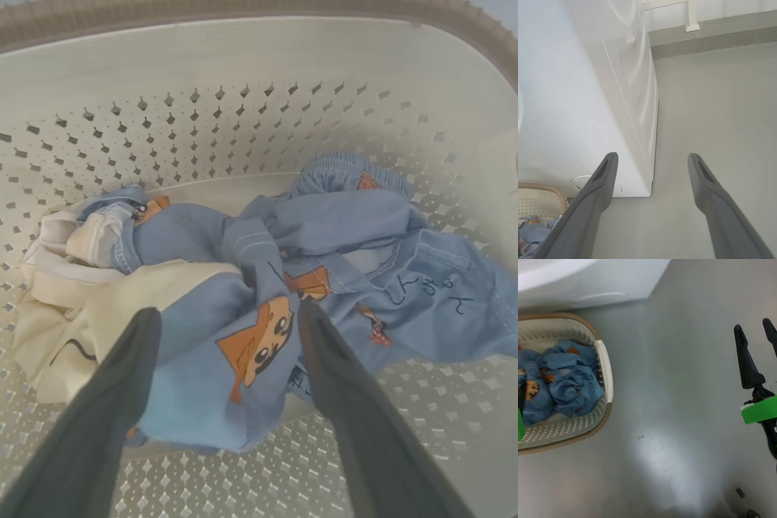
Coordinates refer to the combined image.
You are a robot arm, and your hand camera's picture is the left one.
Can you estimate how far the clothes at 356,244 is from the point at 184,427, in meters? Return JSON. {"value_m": 0.120}
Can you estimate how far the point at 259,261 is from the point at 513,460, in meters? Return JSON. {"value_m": 0.151}
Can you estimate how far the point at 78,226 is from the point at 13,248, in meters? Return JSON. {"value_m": 0.039}
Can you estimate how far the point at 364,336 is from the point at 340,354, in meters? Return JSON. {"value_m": 0.146}
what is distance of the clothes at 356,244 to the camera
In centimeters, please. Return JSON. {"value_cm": 18.3}
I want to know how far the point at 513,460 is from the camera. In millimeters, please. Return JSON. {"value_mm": 162}
